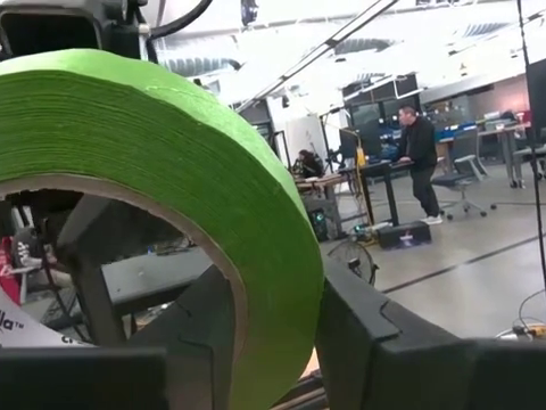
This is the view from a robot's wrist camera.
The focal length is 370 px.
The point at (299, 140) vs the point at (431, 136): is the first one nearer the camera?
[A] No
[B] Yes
A
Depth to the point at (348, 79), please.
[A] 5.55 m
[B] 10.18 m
A
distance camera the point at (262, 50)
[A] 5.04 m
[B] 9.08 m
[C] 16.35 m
A
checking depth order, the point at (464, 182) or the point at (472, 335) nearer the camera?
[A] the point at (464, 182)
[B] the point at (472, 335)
B
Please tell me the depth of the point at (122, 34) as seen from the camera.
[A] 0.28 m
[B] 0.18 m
B
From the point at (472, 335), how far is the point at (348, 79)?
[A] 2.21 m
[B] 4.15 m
B
